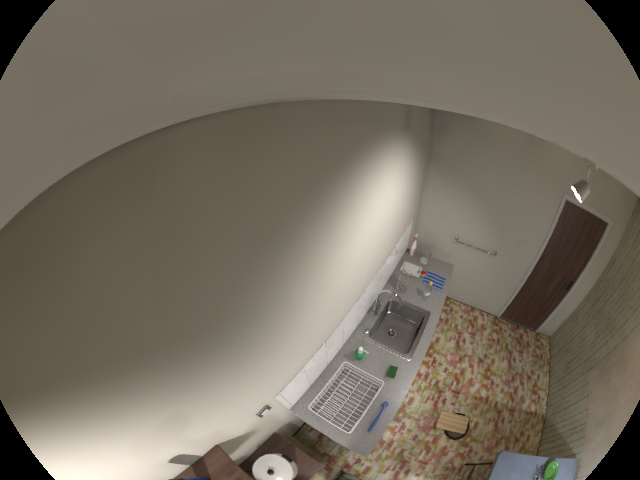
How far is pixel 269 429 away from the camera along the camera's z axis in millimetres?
1007

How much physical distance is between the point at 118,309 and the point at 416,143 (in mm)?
1931

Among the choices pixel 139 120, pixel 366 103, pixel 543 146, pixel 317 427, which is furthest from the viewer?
pixel 543 146

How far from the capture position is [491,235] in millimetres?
2011

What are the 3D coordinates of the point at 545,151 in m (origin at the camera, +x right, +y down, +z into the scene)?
(2.251, -0.884, 1.160)

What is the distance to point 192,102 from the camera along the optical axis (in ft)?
0.30

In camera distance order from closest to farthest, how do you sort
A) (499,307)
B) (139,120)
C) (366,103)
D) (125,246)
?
(139,120) → (125,246) → (366,103) → (499,307)

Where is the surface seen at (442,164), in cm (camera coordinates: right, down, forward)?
(136.6, -84.2, 203.6)

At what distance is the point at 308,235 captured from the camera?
697mm

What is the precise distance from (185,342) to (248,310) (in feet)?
0.68

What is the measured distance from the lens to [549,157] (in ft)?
3.78

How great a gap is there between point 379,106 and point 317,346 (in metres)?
1.26

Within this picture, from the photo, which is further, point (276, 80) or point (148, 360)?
point (148, 360)

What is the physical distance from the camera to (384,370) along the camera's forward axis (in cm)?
132.7

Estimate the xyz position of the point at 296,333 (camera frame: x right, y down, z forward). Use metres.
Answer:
(-0.099, 0.395, 0.850)

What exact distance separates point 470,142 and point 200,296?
2.52m

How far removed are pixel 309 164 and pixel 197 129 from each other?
1.111ft

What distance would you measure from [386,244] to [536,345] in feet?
10.27

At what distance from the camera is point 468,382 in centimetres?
173.0

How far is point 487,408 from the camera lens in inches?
54.35

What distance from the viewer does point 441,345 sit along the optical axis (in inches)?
87.51

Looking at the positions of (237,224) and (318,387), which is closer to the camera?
(237,224)

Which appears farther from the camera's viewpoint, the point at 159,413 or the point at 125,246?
the point at 159,413
